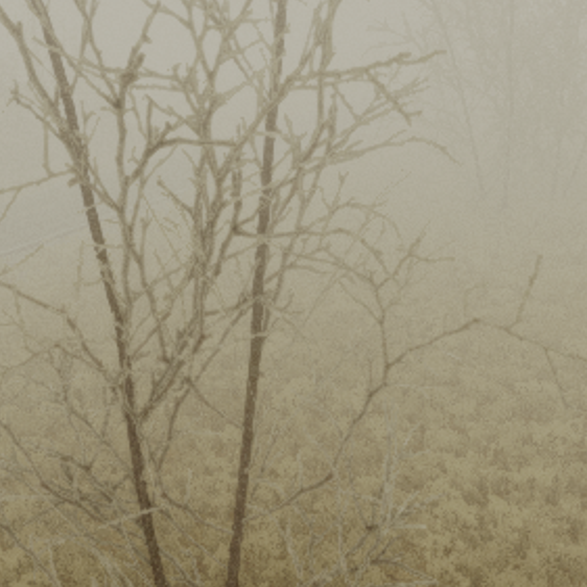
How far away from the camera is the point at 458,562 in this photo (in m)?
9.30

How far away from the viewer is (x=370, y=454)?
1138cm

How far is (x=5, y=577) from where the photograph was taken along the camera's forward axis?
8.90 metres

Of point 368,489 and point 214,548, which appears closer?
point 214,548

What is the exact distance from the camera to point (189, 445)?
39.4ft

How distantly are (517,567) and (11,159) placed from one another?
3144cm

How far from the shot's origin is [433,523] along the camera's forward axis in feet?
32.2

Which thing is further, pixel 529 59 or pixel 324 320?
pixel 529 59

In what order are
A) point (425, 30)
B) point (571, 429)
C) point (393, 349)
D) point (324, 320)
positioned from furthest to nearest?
point (425, 30) > point (324, 320) > point (393, 349) > point (571, 429)

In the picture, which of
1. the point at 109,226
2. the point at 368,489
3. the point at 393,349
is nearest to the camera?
the point at 368,489

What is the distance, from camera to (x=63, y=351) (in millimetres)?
4620

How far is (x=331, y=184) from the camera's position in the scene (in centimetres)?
2687

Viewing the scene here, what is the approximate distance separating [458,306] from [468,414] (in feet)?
11.9

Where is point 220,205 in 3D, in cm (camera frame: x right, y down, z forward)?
(-56, -63, 483)

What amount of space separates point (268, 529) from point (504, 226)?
14119 mm

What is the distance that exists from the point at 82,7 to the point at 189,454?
831 cm

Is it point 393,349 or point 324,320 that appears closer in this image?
point 393,349

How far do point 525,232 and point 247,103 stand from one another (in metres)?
34.4

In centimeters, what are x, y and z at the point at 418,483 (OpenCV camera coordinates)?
(177, 292, 1086)

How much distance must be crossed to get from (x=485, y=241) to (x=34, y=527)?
46.6ft

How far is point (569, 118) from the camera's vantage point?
22110 mm

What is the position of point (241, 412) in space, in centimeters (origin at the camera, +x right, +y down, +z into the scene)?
(-106, 221, 1245)

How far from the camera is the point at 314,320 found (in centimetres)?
1607
